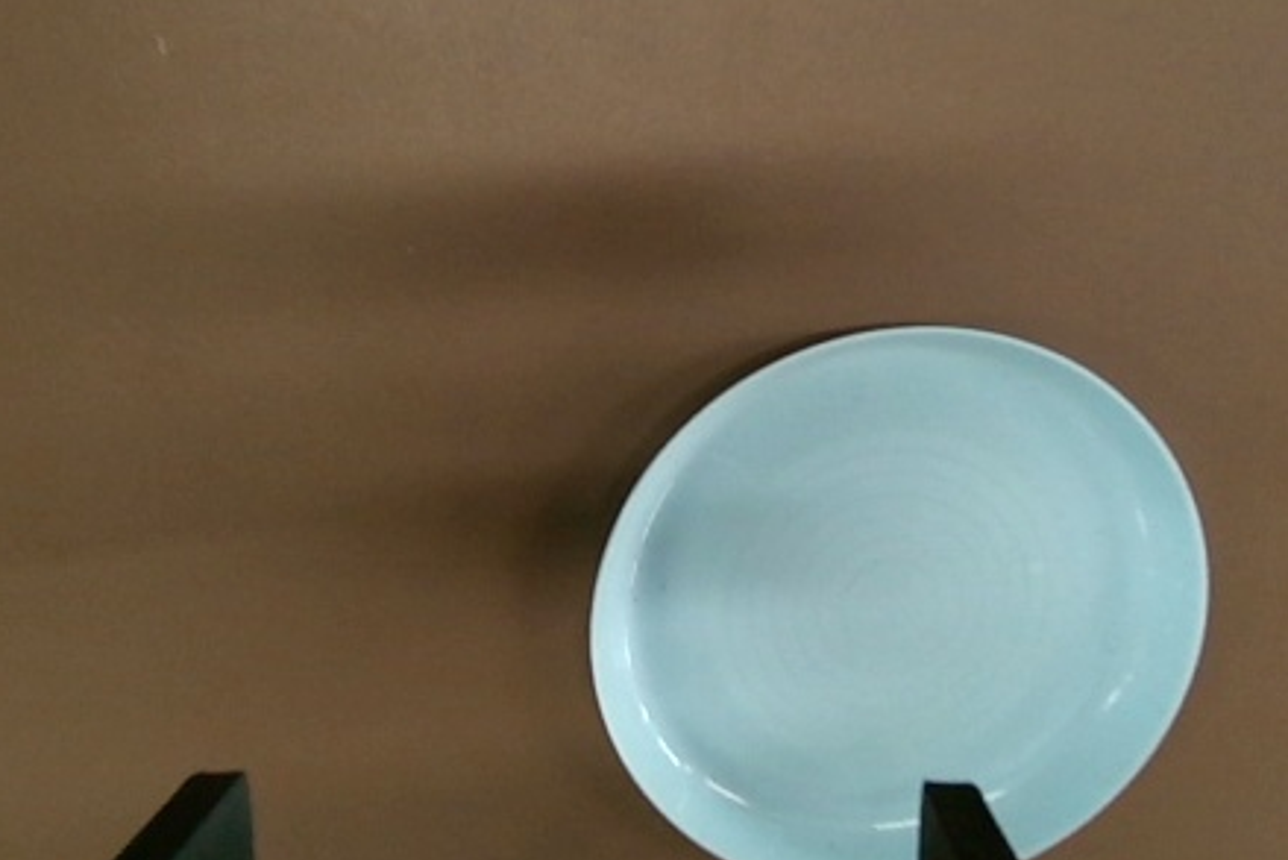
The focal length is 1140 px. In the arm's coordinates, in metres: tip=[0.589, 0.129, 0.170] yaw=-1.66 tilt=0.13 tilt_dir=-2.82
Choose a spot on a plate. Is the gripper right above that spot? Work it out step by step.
Plate: pixel (910, 559)
Spot straight below the gripper: (599, 462)
Offset right in the picture ≈ 0.094 m
Offset up in the picture ≈ -0.034 m
Picture right, in the arm's axes = (cos(yaw), sin(yaw)) = (cos(-1.66), sin(-1.66)) = (-0.089, -0.996)
Picture up, in the arm's axes = (-sin(yaw), cos(yaw)) = (0.996, -0.089)
Move = offset right × picture right + offset up × picture up = 0.094 × (-0.089, -0.996) + (-0.034) × (0.996, -0.089) = (-0.042, -0.091) m
Goal = tip + move = (0.589, 0.129) + (-0.042, -0.091) = (0.547, 0.038) m
Length of the move = √((-0.042)² + (-0.091)²) = 0.100 m
Lined up (within 0.02 m)? 0.100 ≥ 0.02, so no
